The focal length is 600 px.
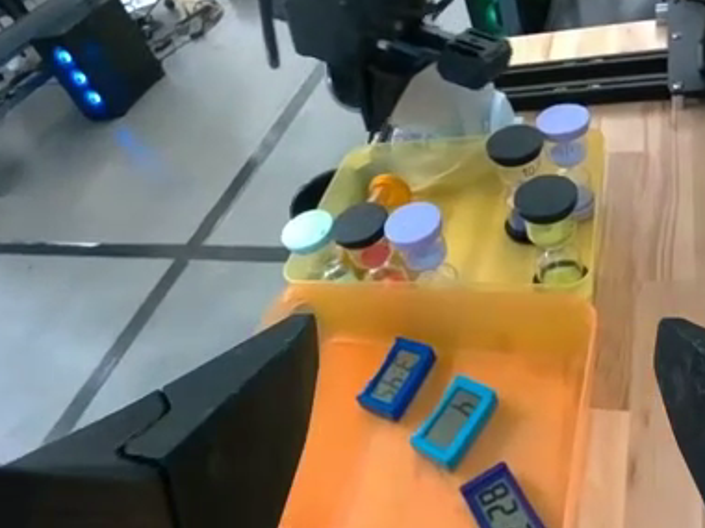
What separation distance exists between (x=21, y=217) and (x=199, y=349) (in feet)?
5.22

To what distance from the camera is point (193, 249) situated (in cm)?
229.7

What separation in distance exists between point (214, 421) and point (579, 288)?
0.37 m

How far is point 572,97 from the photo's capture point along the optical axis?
64.6 centimetres

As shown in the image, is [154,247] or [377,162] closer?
[377,162]

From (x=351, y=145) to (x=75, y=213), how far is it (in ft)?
4.28

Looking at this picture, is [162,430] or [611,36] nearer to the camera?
[162,430]

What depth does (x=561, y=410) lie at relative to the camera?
16.04 inches

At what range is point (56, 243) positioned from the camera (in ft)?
8.87

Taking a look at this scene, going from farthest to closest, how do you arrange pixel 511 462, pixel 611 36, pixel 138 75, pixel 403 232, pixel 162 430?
pixel 138 75, pixel 611 36, pixel 403 232, pixel 511 462, pixel 162 430

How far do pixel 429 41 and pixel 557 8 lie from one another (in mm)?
2367

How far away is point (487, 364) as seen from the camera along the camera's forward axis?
1.499 feet

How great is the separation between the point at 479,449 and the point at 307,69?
2.94m

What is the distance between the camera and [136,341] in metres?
2.04

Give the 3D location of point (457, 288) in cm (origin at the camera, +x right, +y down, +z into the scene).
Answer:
(7.8, 1.8, 43.7)

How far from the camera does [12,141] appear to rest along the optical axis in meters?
3.73

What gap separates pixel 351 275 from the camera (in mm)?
506

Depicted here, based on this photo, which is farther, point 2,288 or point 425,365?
point 2,288

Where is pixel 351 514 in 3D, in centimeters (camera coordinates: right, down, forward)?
(0.1, 17.0, 41.7)

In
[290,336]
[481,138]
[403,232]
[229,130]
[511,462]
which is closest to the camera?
[290,336]

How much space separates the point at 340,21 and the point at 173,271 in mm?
1976

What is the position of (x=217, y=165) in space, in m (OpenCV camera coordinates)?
(-0.567, -0.427, 2.698)

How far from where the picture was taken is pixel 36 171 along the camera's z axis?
3332 mm
